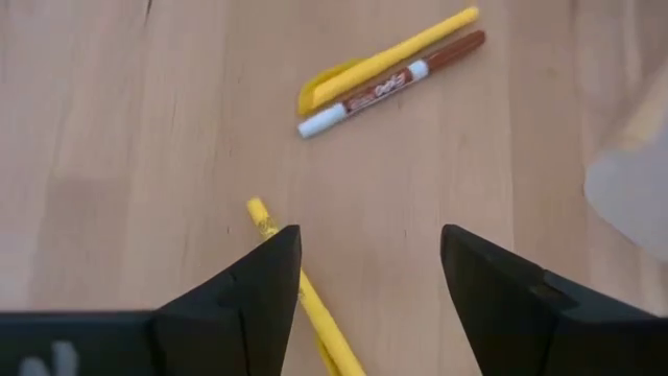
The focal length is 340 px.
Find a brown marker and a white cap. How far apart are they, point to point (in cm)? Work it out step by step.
Brown marker: pixel (423, 67), depth: about 21.2 cm
White cap: pixel (320, 121), depth: about 20.4 cm
Difference in the image plane: about 7.4 cm
Depth difference = 21.2 - 20.4 = 0.8 cm
Distance = sqrt(difference in the image plane^2 + depth difference^2) = sqrt(7.4^2 + 0.8^2) = 7.4 cm
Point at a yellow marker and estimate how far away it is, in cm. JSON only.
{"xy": [337, 354], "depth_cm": 18.3}
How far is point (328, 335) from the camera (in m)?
0.184
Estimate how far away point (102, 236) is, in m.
0.191
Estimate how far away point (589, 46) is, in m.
0.233
